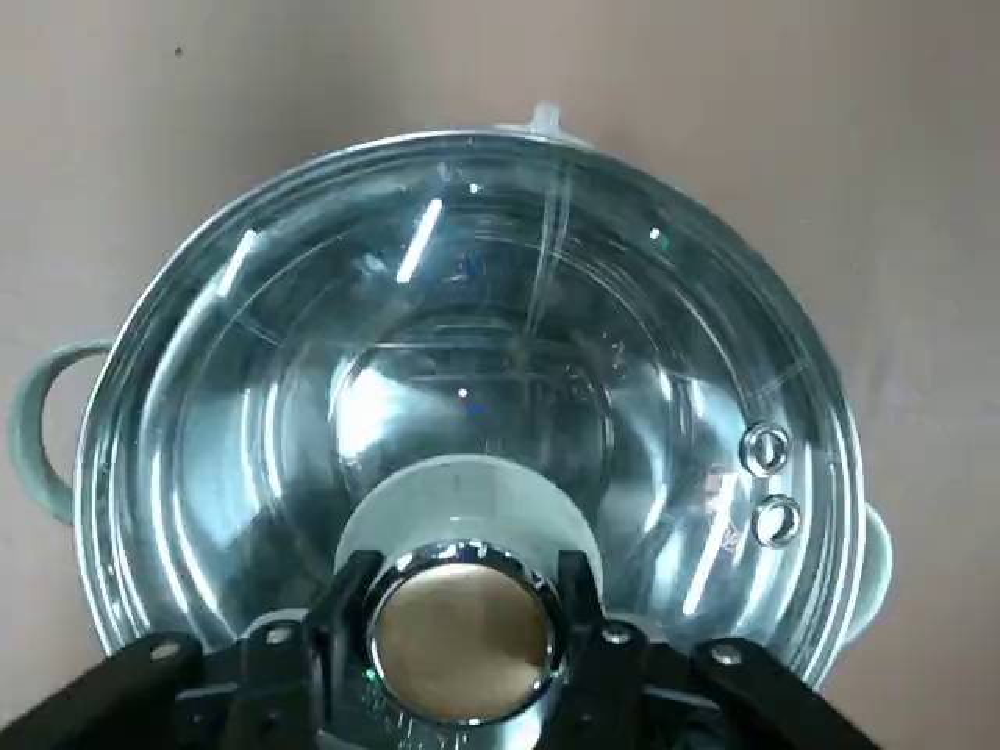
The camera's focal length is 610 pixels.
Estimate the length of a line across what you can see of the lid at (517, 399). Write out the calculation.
Actual span ~ 23.9 cm
Edge pixels: (100, 379), (849, 416)
Span in the image = sqrt((849 - 100)**2 + (416 - 379)**2) = 750 px
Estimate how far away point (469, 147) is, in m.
0.193
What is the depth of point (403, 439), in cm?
27.1
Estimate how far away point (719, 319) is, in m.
0.212
